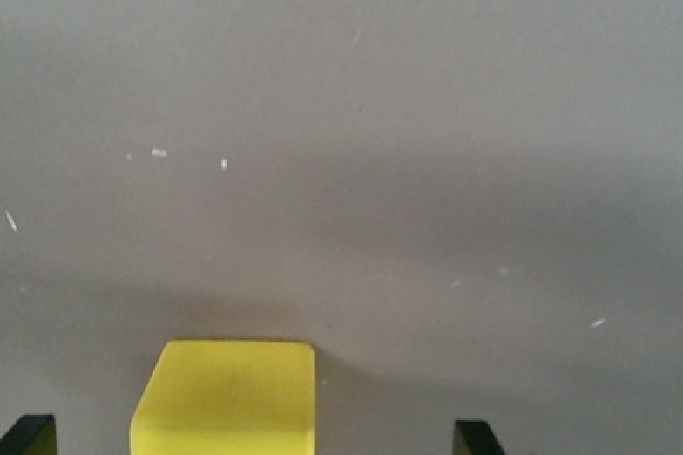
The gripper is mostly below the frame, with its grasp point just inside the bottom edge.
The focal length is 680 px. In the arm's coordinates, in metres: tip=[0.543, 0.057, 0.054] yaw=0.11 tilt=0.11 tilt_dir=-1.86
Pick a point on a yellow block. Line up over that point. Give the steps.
Yellow block: at (225, 415)
Going straight down, the gripper lands at: (271, 377)
Offset right in the picture ≈ -0.012 m
Offset up in the picture ≈ -0.005 m
Picture right, in the arm's axes = (cos(yaw), sin(yaw)) = (cos(0.11), sin(0.11)) = (0.994, 0.110)
Picture up, in the arm's axes = (-sin(yaw), cos(yaw)) = (-0.110, 0.994)
Move = offset right * picture right + offset up * picture up = -0.012 * (0.994, 0.110) + (-0.005) * (-0.110, 0.994) = (-0.011, -0.006) m
Goal = tip + move = (0.543, 0.057) + (-0.011, -0.006) = (0.532, 0.051) m
Length of the move = sqrt((-0.011)^2 + (-0.006)^2) = 0.013 m
Lined up before the move (within 0.02 m)? 0.013 < 0.02, so yes
